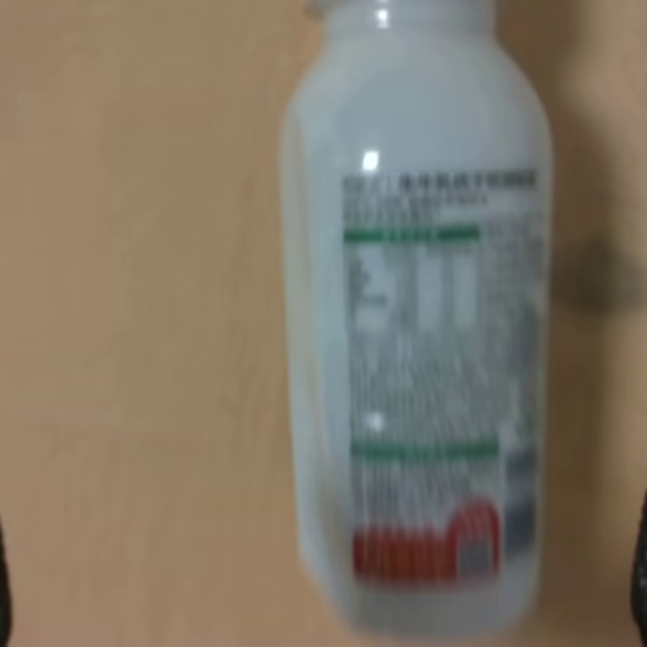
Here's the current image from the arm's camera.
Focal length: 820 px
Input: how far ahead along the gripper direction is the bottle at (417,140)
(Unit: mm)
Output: 60
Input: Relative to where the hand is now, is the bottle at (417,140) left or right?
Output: right
